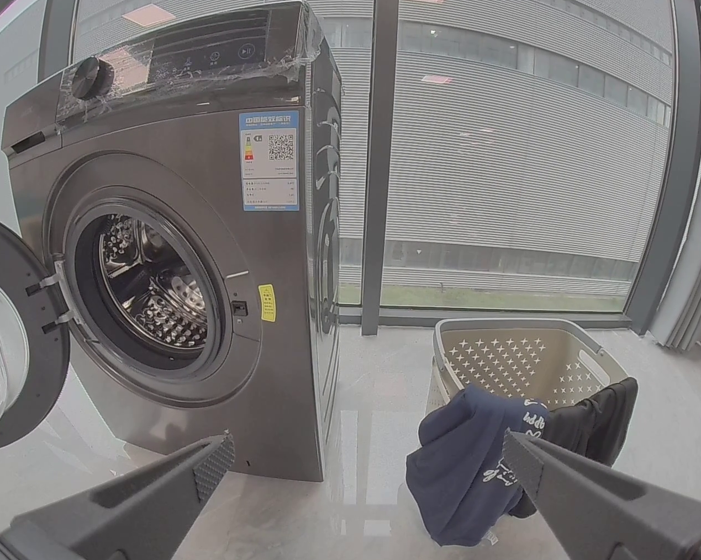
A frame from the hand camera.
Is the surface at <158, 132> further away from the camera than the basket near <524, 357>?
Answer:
No
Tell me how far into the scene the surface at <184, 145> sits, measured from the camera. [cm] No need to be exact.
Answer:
Approximately 29 cm
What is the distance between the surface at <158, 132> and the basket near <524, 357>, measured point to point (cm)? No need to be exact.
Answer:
Approximately 82 cm
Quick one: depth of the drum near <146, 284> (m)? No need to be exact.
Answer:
Approximately 0.63 m
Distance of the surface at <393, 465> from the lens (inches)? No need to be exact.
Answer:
Approximately 24 in
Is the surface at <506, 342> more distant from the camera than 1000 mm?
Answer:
No
